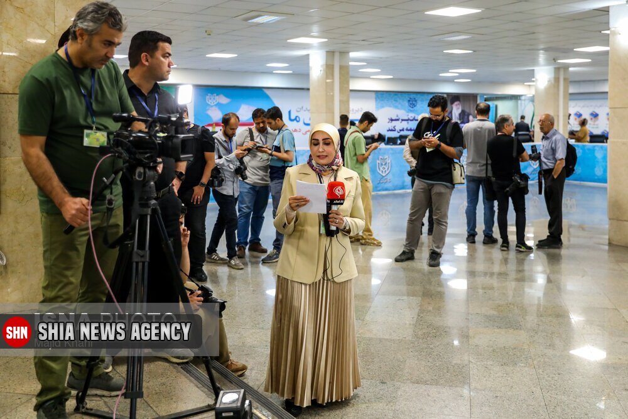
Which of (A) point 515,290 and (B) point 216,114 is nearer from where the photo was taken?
(A) point 515,290

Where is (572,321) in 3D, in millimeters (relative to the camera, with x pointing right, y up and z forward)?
(2038, -882, 4984)

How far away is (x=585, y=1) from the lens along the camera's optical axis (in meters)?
9.87

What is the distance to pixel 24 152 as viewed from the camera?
8.50 feet

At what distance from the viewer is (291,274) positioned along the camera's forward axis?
130 inches

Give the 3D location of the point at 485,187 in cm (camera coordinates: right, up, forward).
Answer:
(228, 29, 841)

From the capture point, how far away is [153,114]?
11.4ft

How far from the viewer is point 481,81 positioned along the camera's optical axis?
27344 millimetres

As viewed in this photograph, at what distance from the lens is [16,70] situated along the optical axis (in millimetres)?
4199

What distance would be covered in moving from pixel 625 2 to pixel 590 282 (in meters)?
5.38

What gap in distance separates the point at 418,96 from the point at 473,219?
1897 cm

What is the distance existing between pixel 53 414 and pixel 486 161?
22.0 feet

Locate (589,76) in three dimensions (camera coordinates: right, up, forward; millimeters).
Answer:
(10846, 5244, 24891)

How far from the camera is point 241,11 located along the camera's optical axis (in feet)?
33.8

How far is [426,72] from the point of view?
74.5 feet

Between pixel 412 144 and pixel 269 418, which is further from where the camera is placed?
pixel 412 144

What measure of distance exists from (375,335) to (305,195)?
1.85 meters

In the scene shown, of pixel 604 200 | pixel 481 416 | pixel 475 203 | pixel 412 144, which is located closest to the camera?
pixel 481 416

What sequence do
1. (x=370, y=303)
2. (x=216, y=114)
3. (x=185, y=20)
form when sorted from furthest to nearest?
(x=216, y=114) > (x=185, y=20) > (x=370, y=303)

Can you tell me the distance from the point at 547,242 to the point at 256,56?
1079cm

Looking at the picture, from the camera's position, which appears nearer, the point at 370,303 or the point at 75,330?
the point at 75,330

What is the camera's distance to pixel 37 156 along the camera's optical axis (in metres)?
2.57

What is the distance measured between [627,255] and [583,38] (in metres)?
8.04
